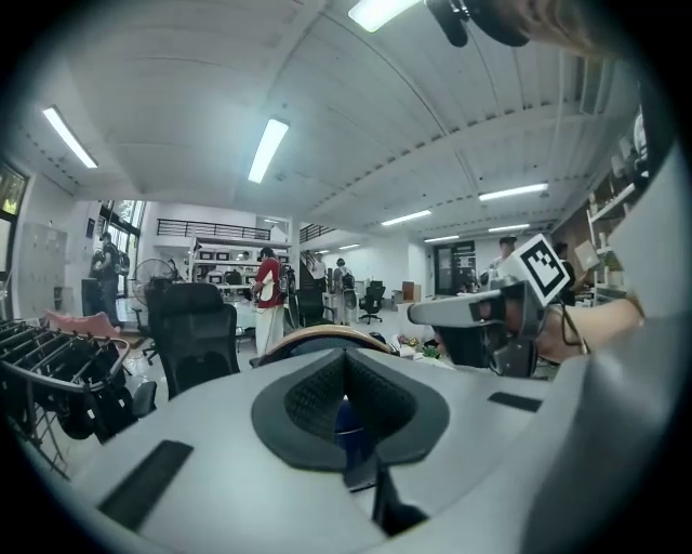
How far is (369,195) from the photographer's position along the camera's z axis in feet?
10.578

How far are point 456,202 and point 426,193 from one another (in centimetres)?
95.4

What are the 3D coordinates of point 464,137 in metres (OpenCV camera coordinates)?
(1.459, -1.621, 1.366)

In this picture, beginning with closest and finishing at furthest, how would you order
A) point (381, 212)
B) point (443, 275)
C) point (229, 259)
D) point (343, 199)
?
point (229, 259) < point (343, 199) < point (381, 212) < point (443, 275)

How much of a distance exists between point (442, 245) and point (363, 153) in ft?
14.509

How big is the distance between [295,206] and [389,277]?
3.646m

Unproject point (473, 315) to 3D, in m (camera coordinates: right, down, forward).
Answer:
(0.135, 0.046, 0.142)

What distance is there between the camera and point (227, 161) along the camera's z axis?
180.0 centimetres

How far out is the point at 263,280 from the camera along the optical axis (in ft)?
6.251

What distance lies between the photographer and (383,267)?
214.74 inches

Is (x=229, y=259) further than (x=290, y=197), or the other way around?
(x=290, y=197)

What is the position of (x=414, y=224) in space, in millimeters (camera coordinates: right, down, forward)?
(2229, -1481, 4813)

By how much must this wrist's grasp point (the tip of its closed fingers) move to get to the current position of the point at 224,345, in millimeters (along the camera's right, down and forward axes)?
(-752, 410, 716)

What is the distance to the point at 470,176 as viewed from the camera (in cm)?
221.9

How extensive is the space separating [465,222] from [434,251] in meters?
1.425

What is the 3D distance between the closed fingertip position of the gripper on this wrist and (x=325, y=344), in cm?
18.8

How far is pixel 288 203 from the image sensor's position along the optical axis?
3.537 metres

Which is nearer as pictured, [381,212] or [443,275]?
[381,212]

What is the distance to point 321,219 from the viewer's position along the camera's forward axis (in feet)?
13.939

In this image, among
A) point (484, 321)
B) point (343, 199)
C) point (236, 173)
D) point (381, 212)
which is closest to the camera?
point (484, 321)

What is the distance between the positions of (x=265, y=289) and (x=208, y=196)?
8.140ft

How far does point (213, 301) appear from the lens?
0.810 metres

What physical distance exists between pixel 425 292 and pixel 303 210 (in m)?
4.661

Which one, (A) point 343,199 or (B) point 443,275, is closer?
(A) point 343,199

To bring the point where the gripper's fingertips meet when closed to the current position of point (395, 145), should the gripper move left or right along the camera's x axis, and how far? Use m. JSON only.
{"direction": "right", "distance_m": 0.675}

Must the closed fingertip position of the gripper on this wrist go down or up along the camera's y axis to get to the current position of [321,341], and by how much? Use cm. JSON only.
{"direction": "down", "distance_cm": 7.3}

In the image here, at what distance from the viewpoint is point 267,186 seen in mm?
2712
